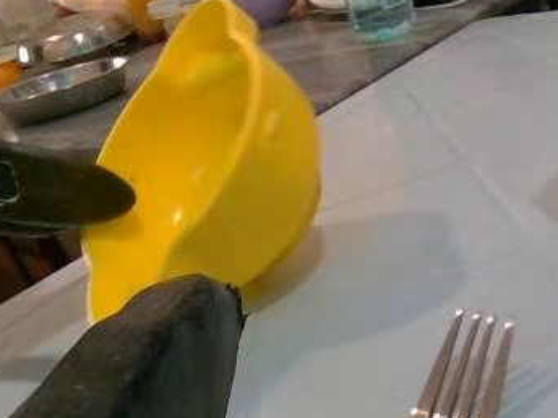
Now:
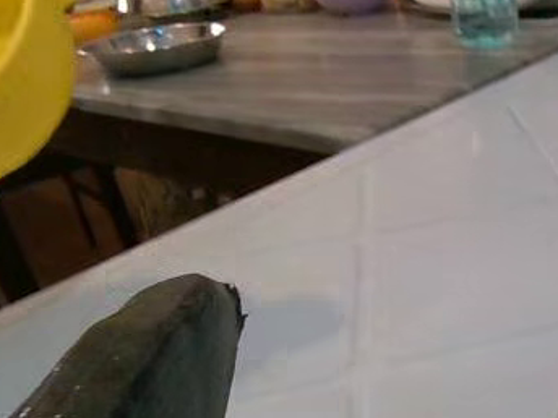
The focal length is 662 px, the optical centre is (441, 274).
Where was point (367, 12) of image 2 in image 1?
[273, 24]
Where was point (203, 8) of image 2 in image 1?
[106, 46]
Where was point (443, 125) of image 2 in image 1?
[345, 117]
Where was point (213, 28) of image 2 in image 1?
[115, 62]
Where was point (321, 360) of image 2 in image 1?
hidden
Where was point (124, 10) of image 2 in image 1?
[25, 59]
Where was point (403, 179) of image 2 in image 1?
hidden
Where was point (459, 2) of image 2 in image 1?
out of view
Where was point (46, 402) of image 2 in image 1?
on the gripper
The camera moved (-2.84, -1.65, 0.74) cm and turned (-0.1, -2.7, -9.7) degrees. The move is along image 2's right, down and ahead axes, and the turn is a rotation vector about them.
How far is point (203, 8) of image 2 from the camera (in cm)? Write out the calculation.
Match in image 1: (106, 46)
Lens distortion: small
Without the rotation = (106, 46) rotated by (0.1, 2.7, 9.7) degrees = (186, 0)
Parallax in x = 186 - 203 = -17 px
Pixels from centre = 186 - 441 = -255 px
Depth = (focal length × move right - pixels from centre × move ahead) / parallax = (662 × (-2.84) - (-255) × 0.74) / (-17) = (-1880.08 - (-188.7)) / (-17) = -1691.38 / (-17) = 99.5 cm
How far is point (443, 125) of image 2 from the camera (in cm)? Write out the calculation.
Match in image 1: (345, 117)
Lens distortion: small
Without the rotation = (345, 117) rotated by (0.1, 2.7, 9.7) degrees = (404, 105)
Parallax in x = 404 - 443 = -39 px
Pixels from centre = 404 - 441 = -37 px
Depth = (focal length × move right - pixels from centre × move ahead) / parallax = (662 × (-2.84) - (-37) × 0.74) / (-39) = (-1880.08 - (-27.38)) / (-39) = -1852.7 / (-39) = 47.5 cm
